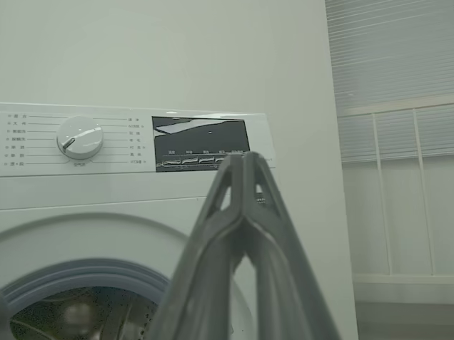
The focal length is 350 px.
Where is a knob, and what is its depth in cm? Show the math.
Pixel: (79, 135)
Opposite edges: (80, 116), (80, 159)
Size in the image = 159 - 116 = 43 px
Actual size ≈ 5.6 cm
Depth = focal length · actual size / size in the image = 350 · 5.6 / 43 = 45.6 cm
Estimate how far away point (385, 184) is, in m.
1.757
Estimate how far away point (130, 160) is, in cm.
48.5
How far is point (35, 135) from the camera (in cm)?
44.3
